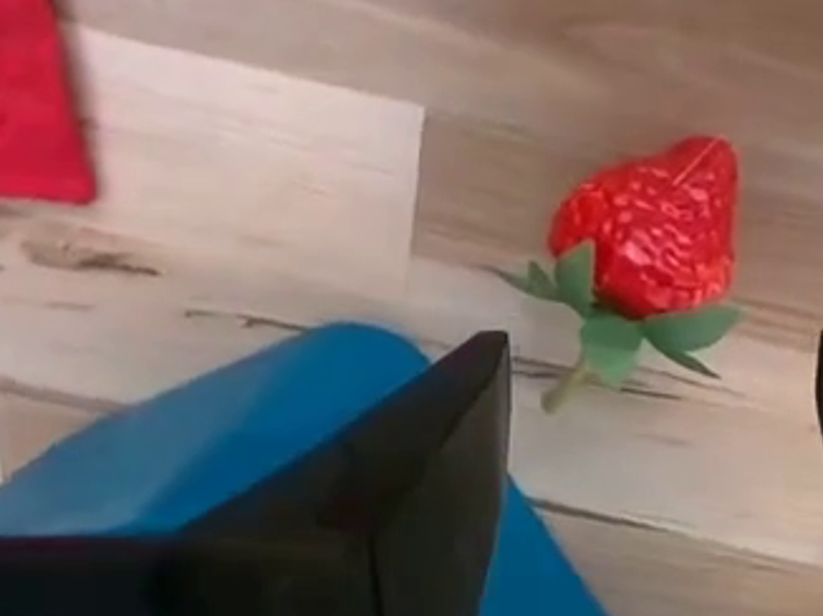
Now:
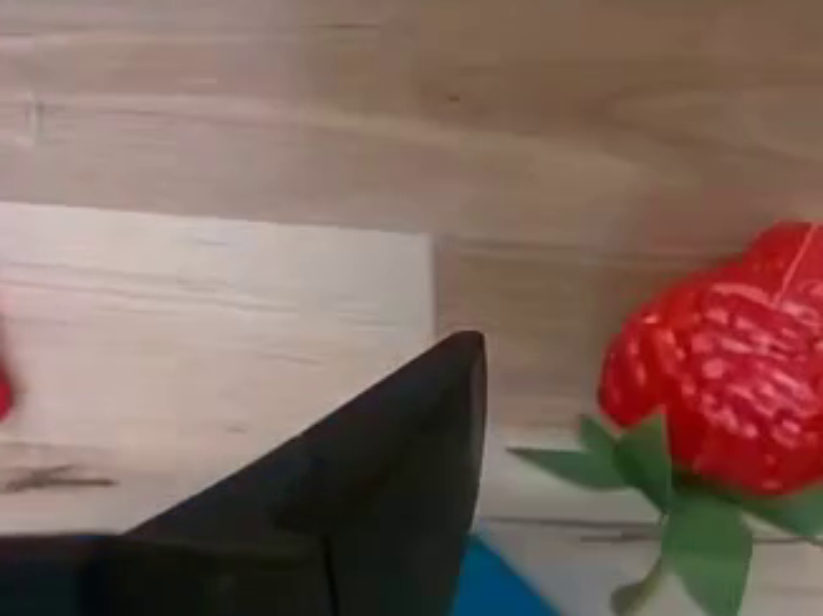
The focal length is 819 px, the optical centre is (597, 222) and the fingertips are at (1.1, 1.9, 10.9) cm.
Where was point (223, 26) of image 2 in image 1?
out of view
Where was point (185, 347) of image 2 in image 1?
[232, 168]
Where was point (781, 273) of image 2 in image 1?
[684, 165]
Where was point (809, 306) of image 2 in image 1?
[701, 188]
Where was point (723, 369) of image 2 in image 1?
[632, 218]
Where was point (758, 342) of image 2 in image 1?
[660, 204]
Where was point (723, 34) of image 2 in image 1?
out of view
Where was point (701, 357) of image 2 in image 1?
[619, 209]
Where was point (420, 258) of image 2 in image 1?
[414, 124]
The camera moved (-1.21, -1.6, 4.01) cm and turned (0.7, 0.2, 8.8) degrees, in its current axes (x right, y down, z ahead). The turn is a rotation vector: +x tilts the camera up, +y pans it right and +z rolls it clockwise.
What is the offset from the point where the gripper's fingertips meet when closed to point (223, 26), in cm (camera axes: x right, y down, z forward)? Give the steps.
In image 1: out of view, so can't triangulate
Depth by eye ≈ 10.0 cm
Right of the camera = (x − centre x) × depth / focal length = (223 − 597) × 10.0 / 819 = -4.6 cm
Down from the camera = (y − centre y) × depth / focal length = (26 − 222) × 10.0 / 819 = -2.4 cm
From the fingertips = (right, down, depth) − fingertips = (-4.6, -2.4, 10.0) − (1.1, 1.9, 10.9) = (-5.7, -4.3, -0.9) cm
Between the fingers? no
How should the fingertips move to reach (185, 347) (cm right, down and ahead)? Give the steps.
In image 1: (232, 168)
Lens distortion: small
Corrected for the turn = (232, 168) rotated by (-0.7, -0.2, -8.8) degrees = (225, 235)
Shift in y = 235 − 347 = -112 px
Pixels from centre = 235 − 222 = 13 px
Depth = (focal length × move down − pixels from centre × move ahead) / shift = (819 × (-1.6) − 13 × 4.01) / (-112) = (-1310.4 − 52.13) / (-112) = -1362.53 / (-112) = 12.2 cm
Right of the camera = (x − centre x) × depth / focal length = (185 − 597) × 12.2 / 819 = -6.1 cm
Down from the camera = (y − centre y) × depth / focal length = (347 − 222) × 12.2 / 819 = 1.9 cm
From the fingertips = (right, down, depth) − fingertips = (-6.1, 1.9, 12.2) − (1.1, 1.9, 10.9) = (-7.2, 0.0, 1.3) cm
Between the fingers? no
